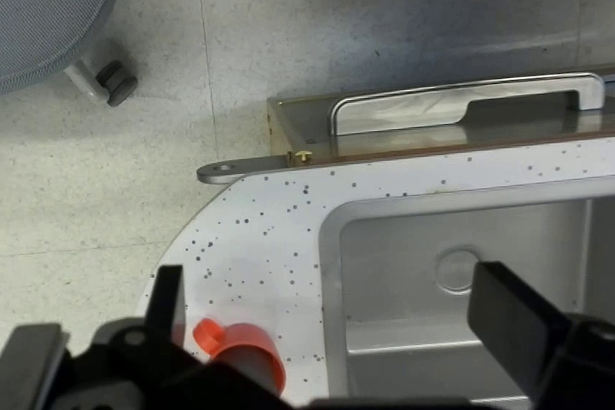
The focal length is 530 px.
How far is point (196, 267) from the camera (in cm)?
39.7
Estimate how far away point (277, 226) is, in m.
0.383
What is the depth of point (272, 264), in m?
0.393
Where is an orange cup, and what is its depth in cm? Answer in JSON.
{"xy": [235, 340], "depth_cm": 37.8}
